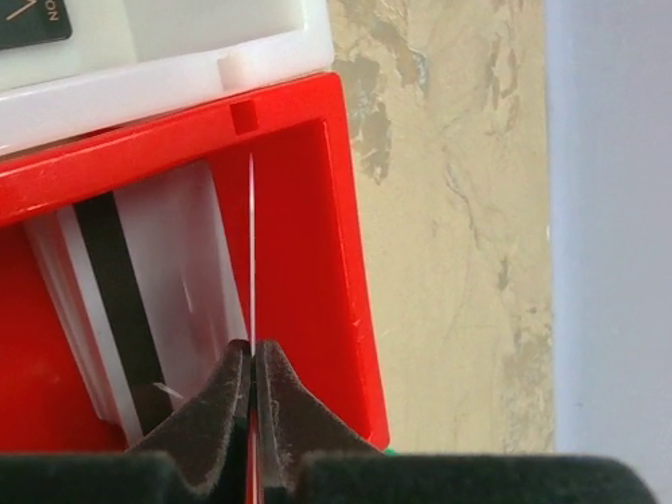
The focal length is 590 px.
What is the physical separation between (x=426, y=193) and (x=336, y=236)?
0.180m

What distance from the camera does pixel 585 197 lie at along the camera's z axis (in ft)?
1.541

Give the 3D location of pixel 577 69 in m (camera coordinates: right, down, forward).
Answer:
(0.166, -0.126, 0.440)

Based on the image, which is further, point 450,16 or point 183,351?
point 450,16

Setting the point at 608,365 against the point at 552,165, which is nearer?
the point at 552,165

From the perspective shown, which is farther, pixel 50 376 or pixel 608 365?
pixel 608 365

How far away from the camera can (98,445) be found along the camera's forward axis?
0.636 feet

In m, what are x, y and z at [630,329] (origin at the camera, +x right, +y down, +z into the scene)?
(0.226, 0.061, 0.482)

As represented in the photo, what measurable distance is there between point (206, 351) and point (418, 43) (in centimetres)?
20.3

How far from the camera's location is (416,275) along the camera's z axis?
0.337 metres

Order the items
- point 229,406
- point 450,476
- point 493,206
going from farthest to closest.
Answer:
point 493,206 → point 229,406 → point 450,476

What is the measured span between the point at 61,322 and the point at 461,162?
25.2 centimetres

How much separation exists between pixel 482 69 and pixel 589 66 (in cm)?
11.6

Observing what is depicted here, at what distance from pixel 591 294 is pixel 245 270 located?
37.8 centimetres

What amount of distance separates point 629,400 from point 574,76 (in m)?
0.262

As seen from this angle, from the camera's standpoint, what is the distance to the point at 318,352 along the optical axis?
0.187 meters

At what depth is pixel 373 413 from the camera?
185 mm

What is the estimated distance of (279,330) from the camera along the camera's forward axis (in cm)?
19.7

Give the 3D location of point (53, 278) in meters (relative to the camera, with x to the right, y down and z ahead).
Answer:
(-0.087, 0.008, 0.169)

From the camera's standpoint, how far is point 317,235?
167mm

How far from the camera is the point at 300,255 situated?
0.175 meters

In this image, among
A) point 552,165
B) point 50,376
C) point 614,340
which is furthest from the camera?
point 614,340

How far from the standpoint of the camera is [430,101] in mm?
328
